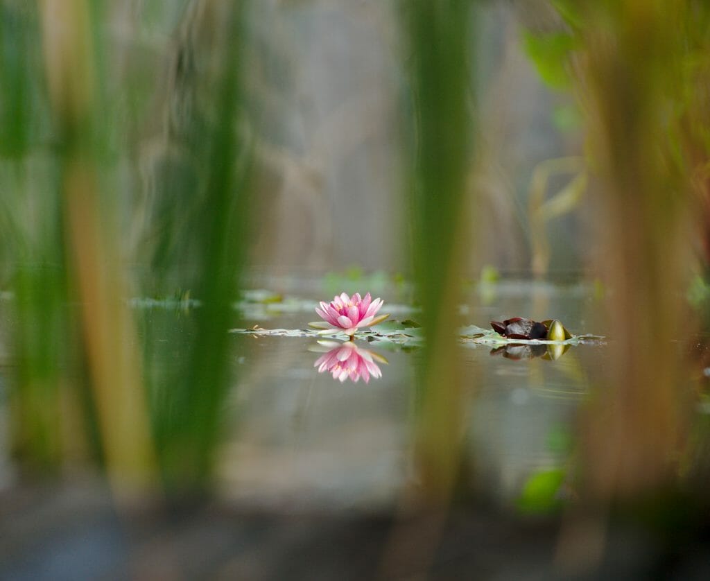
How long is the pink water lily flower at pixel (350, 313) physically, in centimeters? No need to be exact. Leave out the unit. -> 11
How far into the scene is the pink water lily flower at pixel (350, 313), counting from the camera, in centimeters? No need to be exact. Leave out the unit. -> 175
